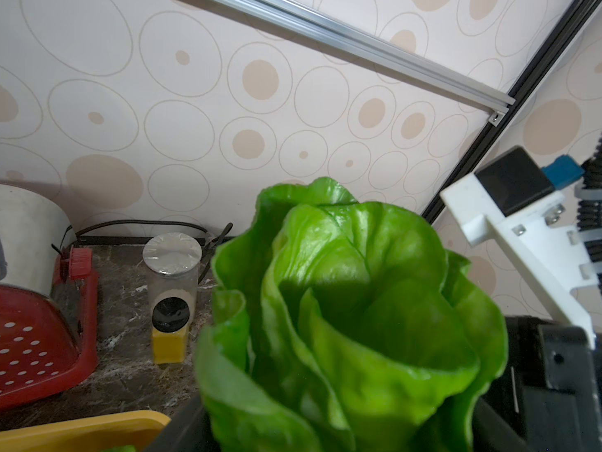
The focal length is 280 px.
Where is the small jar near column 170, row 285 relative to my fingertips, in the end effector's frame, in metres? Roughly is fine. 0.22 left, then 0.14 down, then 0.24 forward
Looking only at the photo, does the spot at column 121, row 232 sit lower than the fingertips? No
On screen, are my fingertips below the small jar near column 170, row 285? Yes
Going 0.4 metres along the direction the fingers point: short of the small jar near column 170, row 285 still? No
